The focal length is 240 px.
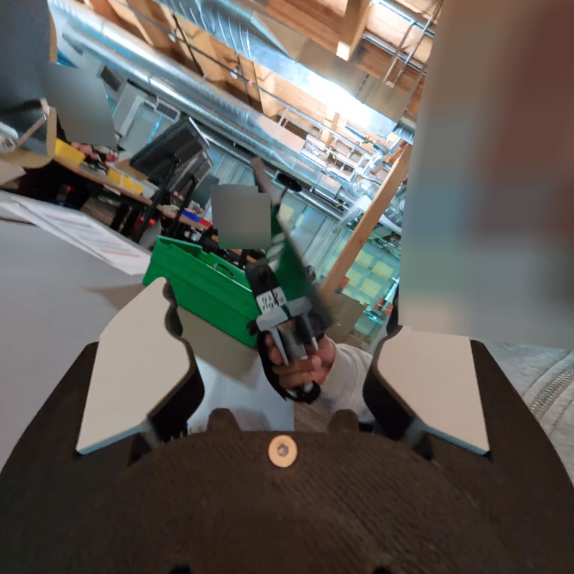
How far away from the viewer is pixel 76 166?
1847 millimetres

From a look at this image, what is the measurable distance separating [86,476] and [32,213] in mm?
709

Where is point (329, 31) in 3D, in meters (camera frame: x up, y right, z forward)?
(2.920, 0.483, 2.749)

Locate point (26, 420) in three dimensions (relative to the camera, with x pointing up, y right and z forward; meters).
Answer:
(-0.092, -0.179, 0.166)

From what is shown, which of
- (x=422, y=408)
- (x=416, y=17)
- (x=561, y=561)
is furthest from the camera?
(x=416, y=17)

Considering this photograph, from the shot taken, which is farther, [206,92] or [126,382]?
[206,92]

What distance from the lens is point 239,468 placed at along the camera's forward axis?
0.047 meters

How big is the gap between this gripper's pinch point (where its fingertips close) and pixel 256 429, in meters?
0.225

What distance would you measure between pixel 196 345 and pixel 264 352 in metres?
0.143

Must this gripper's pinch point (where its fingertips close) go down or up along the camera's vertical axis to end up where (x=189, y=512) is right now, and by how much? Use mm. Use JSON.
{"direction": "down", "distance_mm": 49}

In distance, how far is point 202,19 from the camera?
242.0 cm

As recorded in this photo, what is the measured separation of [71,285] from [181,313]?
16.4 centimetres

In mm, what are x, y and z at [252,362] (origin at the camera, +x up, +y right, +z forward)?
(-135, -61, 432)

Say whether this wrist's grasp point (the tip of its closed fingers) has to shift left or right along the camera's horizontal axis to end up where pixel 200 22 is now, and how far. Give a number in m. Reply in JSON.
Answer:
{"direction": "left", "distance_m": 0.893}

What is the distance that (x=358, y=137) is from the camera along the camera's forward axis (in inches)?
110.26

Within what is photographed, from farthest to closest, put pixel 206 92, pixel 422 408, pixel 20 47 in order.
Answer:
pixel 206 92
pixel 20 47
pixel 422 408

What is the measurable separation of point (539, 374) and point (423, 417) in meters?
0.221

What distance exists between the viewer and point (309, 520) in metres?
0.041

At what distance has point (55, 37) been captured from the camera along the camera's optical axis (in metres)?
0.328

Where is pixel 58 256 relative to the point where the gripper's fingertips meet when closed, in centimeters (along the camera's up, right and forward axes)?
(4.3, -38.4, 26.3)

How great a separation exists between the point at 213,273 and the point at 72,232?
359 millimetres

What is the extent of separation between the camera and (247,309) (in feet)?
1.544

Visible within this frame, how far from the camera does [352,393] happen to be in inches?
13.81

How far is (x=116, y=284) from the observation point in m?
0.424

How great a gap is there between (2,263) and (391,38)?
364.6 centimetres

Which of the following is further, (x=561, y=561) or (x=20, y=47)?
(x=20, y=47)

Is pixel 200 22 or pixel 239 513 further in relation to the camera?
pixel 200 22
